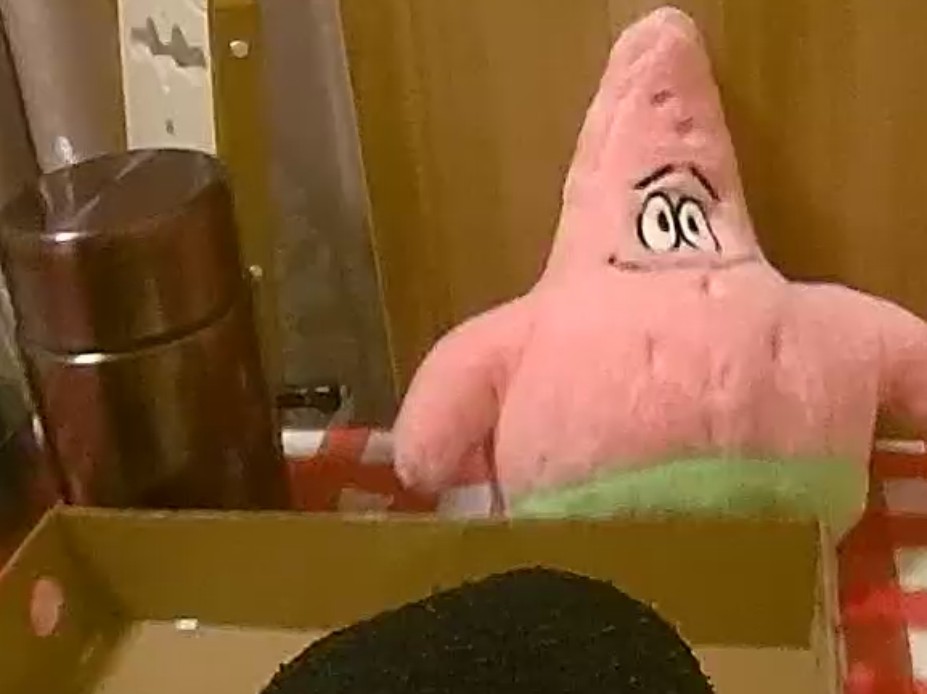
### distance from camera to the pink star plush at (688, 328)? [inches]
17.3 in

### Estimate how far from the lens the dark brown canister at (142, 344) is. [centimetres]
48.6 cm

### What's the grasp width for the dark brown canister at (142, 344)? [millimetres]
104 mm

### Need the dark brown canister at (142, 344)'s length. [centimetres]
16.4 cm

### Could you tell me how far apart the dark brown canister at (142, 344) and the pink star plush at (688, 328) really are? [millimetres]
222 mm

